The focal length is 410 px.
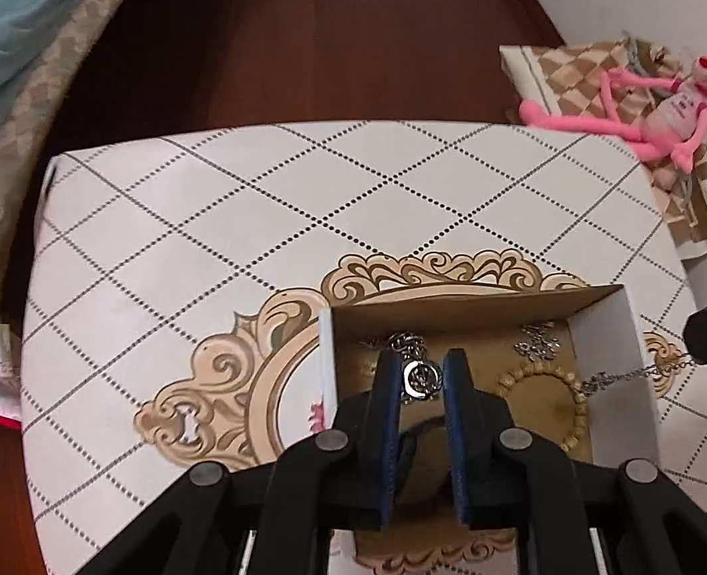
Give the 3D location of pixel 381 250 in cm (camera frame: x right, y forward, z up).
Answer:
(1.9, 28.2, 2.6)

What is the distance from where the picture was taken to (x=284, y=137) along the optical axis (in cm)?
30.8

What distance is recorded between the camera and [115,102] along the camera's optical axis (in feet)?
2.824

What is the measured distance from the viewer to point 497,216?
0.974ft

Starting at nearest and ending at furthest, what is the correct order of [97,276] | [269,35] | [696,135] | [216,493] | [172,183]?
[216,493] → [97,276] → [172,183] → [696,135] → [269,35]

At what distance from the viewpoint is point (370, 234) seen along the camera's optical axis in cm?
28.5

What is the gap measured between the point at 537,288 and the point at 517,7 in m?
1.378

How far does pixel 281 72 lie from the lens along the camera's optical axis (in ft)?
3.024

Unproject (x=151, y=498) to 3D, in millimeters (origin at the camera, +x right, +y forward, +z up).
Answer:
(-135, 216, -136)

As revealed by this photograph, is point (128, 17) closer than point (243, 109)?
No

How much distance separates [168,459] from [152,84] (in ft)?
3.271

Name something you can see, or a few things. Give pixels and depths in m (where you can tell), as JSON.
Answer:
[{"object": "quilted table", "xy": [202, 228], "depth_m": 0.279}, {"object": "ring pendant", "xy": [419, 379]}, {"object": "bead bracelet", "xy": [576, 388]}, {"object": "thin chain", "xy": [636, 374]}, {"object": "open cardboard box", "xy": [629, 334], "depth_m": 0.201}]

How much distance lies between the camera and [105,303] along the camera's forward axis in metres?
0.256

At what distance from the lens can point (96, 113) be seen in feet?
2.770

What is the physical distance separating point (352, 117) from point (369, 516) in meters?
0.927

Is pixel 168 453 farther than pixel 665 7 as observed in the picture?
No

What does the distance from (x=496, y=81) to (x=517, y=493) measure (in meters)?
1.145

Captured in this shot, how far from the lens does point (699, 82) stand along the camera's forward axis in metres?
0.466
